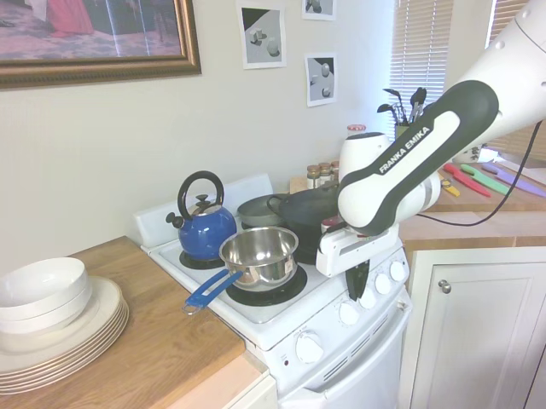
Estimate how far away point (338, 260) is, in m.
0.619
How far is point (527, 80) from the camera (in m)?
0.337
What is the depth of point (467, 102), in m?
0.357
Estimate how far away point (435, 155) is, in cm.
39.0
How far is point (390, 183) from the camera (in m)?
0.438
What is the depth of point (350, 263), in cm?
64.1
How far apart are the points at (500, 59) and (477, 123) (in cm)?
7.0
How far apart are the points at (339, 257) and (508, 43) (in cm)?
40.0
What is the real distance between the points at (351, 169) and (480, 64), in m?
0.250
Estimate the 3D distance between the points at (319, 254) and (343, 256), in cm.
4.5
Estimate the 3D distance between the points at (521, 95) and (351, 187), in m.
0.216
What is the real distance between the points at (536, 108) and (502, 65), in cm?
5.7
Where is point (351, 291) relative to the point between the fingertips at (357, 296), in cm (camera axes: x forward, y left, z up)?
-0.3, 1.4, 1.0
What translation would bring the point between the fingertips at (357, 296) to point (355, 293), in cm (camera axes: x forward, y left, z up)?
-1.5, 0.7, 0.9
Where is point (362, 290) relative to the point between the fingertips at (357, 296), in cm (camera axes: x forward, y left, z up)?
-1.4, -0.7, 1.5
